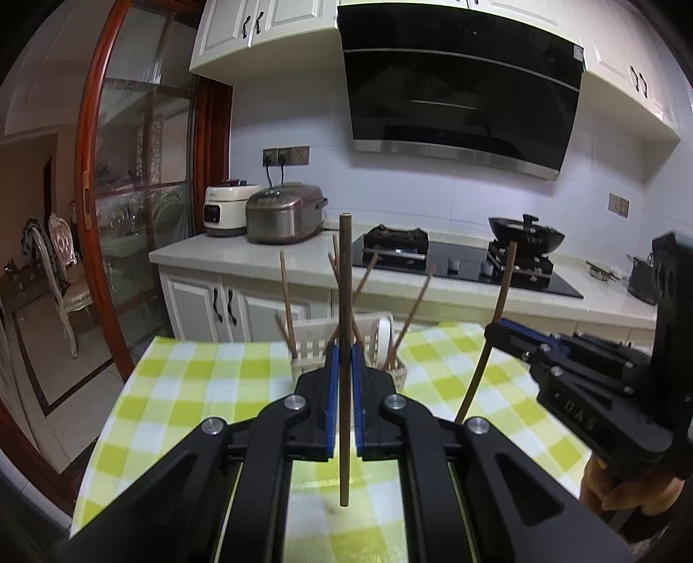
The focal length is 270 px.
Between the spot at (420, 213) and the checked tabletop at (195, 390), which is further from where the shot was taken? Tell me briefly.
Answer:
The spot at (420, 213), I'd say.
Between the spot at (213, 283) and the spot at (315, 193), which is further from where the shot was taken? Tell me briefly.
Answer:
The spot at (315, 193), I'd say.
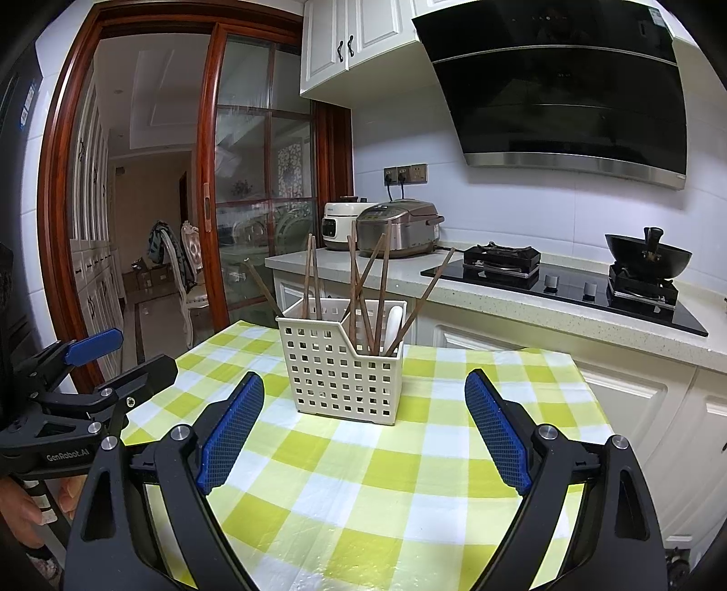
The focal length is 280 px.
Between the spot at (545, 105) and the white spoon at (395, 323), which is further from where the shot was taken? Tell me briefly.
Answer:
The spot at (545, 105), I'd say.
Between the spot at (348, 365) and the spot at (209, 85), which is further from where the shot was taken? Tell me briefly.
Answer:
The spot at (209, 85), I'd say.
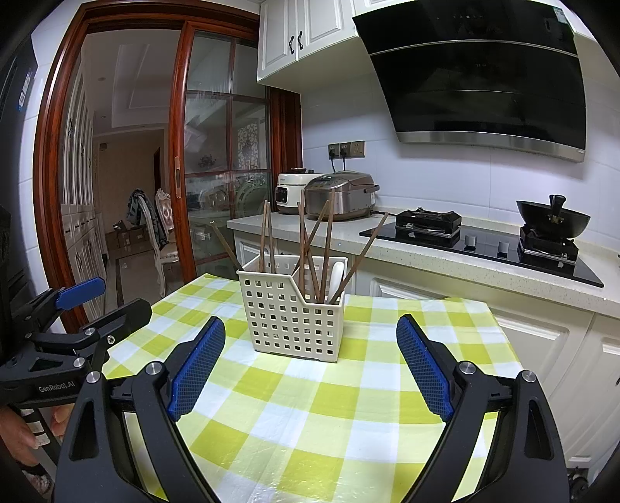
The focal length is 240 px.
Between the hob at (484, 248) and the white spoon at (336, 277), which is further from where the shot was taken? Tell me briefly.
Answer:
The hob, I'd say.
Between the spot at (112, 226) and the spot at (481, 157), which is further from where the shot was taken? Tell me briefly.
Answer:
The spot at (112, 226), I'd say.
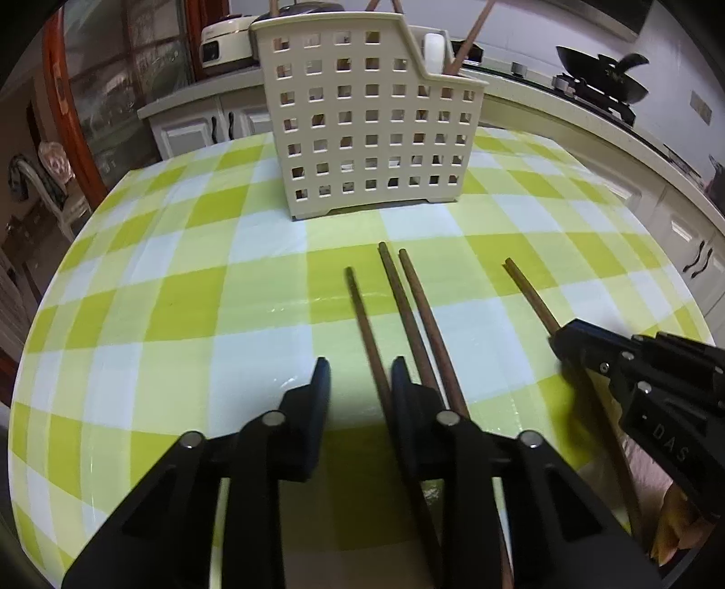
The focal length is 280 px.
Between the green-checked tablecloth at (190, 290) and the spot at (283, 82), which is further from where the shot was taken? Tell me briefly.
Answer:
The green-checked tablecloth at (190, 290), I'd say.
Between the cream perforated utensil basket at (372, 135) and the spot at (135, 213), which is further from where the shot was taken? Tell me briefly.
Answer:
The spot at (135, 213), I'd say.
